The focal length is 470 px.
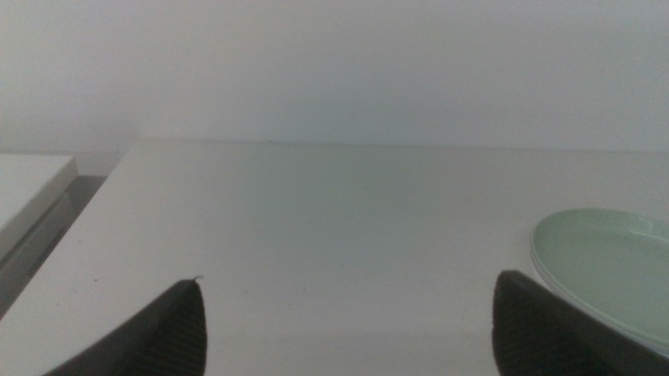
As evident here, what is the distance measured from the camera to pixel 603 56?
1.960ft

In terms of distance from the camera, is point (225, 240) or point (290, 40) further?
point (290, 40)

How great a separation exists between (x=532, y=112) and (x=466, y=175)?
0.151 meters

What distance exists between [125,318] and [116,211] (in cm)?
15.6

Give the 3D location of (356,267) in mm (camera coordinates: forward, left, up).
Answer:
(403, -15, -66)

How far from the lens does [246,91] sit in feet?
1.961

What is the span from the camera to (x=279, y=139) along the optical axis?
63.3 centimetres

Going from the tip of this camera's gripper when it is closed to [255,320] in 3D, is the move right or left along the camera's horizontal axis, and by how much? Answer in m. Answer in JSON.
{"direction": "left", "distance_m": 0.065}

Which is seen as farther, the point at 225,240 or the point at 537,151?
the point at 537,151

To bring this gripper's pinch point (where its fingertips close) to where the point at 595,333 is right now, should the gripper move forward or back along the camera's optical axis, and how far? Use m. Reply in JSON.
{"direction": "back", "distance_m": 0.034}

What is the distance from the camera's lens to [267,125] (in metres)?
0.622

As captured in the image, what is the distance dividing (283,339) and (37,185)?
33.7 cm

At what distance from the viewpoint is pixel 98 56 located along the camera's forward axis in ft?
1.861

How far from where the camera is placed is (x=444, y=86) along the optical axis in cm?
60.7

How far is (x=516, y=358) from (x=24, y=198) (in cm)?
50.0

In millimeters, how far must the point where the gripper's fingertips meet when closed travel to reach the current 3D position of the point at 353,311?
246

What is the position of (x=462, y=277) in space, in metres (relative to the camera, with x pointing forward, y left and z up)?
(0.398, -0.103, -0.073)

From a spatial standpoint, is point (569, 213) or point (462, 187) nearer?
point (569, 213)

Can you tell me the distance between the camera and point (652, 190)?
551 millimetres

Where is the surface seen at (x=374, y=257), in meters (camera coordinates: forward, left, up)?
(0.417, -0.031, -0.059)

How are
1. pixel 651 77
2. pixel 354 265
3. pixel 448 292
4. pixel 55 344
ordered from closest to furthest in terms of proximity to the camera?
pixel 55 344 < pixel 448 292 < pixel 354 265 < pixel 651 77

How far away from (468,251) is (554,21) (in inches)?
12.90

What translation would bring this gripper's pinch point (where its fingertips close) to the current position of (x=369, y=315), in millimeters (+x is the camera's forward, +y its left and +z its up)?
(235, -19, -66)

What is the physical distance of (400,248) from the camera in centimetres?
43.2

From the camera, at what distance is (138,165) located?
21.89 inches

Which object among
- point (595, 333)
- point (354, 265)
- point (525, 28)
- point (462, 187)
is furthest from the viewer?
point (525, 28)

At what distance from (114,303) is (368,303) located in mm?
189
